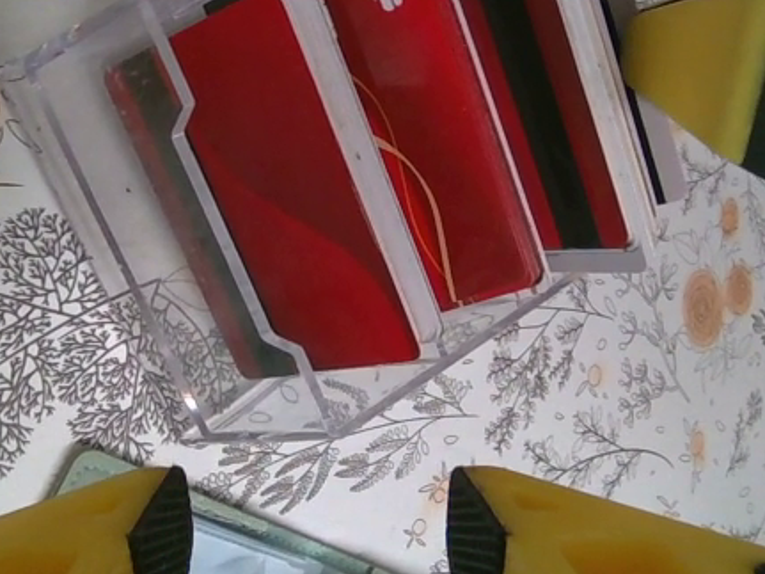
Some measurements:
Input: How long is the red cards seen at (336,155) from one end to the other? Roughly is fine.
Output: about 0.08 m
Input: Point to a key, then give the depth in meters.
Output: not found
